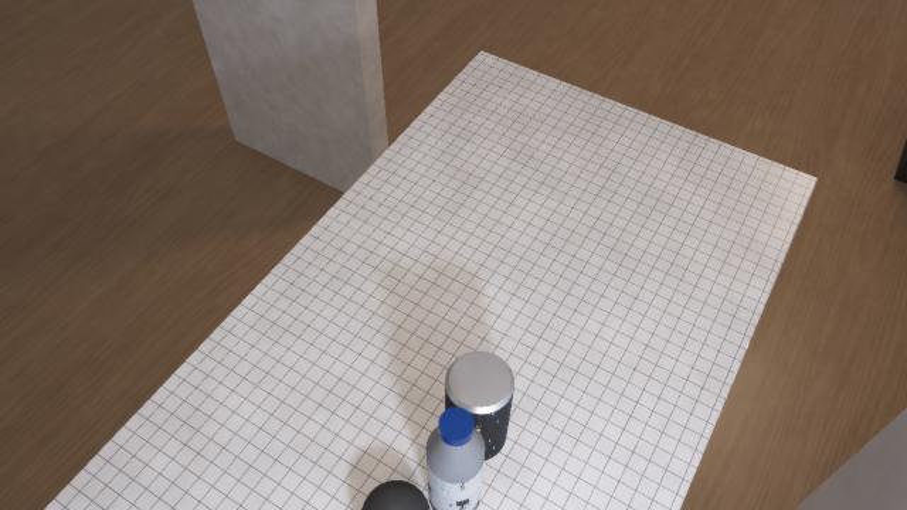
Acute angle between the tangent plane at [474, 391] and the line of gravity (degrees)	90
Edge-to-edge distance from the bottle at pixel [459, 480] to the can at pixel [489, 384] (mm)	10
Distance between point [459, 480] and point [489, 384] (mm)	92
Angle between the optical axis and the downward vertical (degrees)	38
